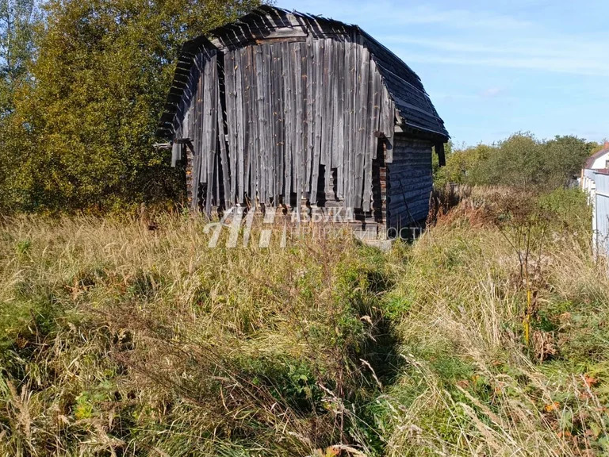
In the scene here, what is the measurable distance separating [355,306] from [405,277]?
1739mm

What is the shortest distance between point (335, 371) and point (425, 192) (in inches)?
425

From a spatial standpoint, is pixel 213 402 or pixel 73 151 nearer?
pixel 213 402

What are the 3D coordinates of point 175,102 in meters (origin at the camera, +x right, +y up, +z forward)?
(-2.87, 2.81, 11.90)

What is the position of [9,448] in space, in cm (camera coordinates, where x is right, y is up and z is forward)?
(-223, -166, 406)

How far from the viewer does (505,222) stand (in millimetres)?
10211

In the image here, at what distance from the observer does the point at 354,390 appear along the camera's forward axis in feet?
14.5

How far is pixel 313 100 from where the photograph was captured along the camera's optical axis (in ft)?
34.8

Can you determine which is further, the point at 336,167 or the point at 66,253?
the point at 336,167

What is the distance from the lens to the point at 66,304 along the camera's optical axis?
19.6 feet

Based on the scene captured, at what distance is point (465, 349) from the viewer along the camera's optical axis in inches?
189

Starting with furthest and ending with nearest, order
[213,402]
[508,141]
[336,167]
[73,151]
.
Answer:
1. [508,141]
2. [73,151]
3. [336,167]
4. [213,402]

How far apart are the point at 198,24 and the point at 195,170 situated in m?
5.55

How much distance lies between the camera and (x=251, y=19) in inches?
423

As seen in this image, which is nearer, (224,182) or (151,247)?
(151,247)

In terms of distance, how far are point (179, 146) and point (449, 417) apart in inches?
371

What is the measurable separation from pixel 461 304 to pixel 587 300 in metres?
1.26

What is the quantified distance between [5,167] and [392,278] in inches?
428

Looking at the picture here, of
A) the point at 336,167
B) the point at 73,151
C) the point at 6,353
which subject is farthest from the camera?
the point at 73,151

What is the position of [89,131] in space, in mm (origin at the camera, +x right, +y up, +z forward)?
(-5337, 2410, 13273)

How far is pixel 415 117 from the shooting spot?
11285 millimetres

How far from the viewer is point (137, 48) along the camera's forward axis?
556 inches

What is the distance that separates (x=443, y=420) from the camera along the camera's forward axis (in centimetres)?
383
